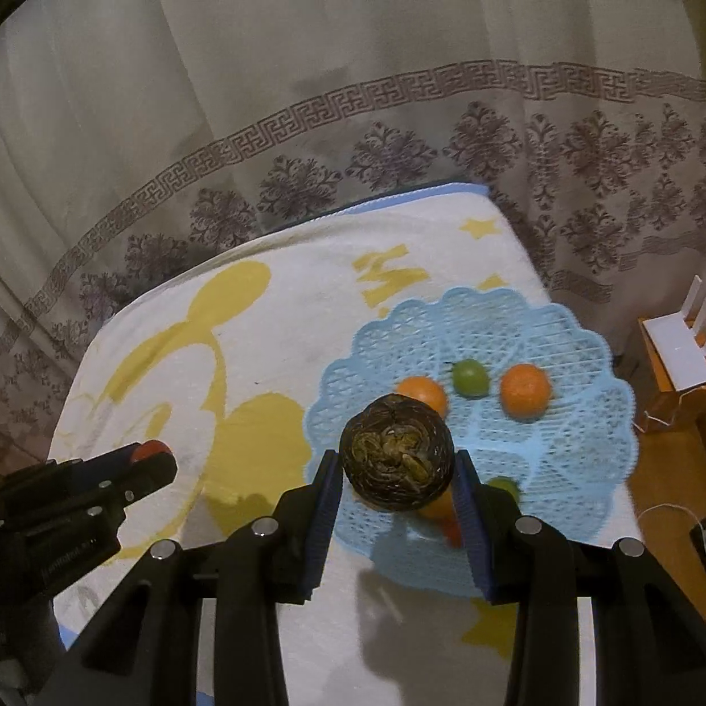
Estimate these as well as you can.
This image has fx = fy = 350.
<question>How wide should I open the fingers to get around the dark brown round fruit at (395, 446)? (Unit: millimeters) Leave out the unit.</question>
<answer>37</answer>
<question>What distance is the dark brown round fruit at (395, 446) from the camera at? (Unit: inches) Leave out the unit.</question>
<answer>4.2</answer>
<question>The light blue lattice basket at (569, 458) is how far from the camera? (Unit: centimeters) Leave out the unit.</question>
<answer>21.1</answer>
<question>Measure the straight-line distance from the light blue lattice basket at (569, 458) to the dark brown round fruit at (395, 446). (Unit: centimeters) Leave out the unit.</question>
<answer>16.2</answer>
